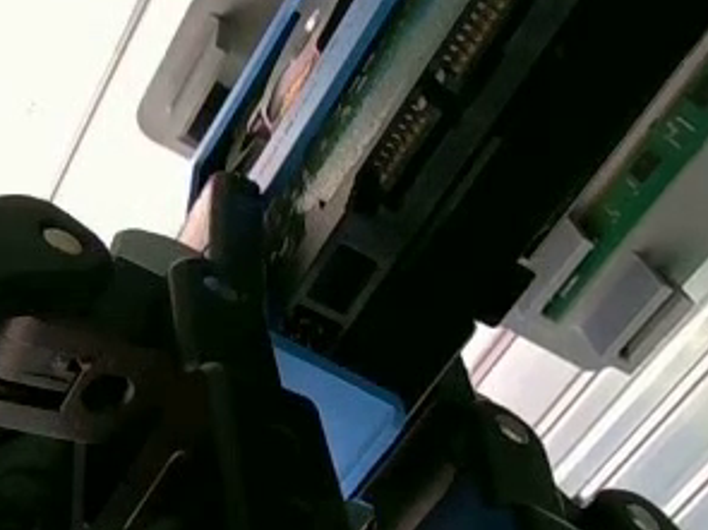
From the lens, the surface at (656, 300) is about 35 cm away.
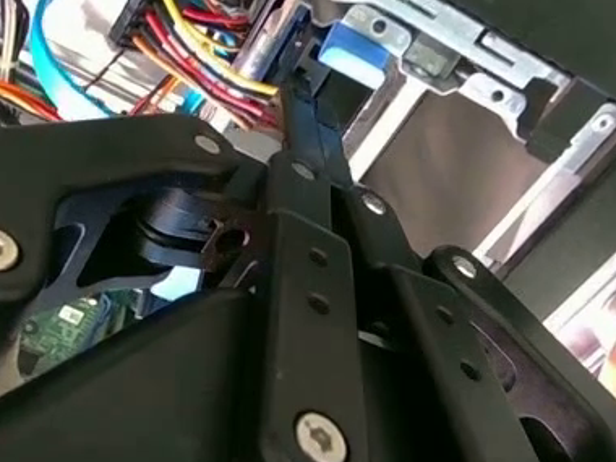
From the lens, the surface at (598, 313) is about 42 cm away.
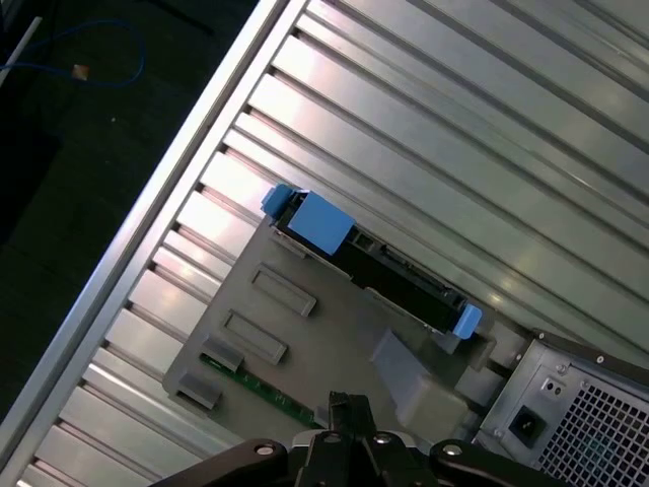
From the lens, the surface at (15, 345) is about 118 cm away.
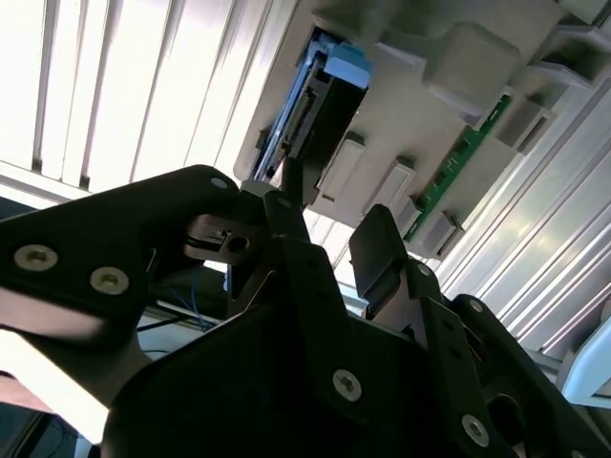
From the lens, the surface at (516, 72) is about 28 cm away.
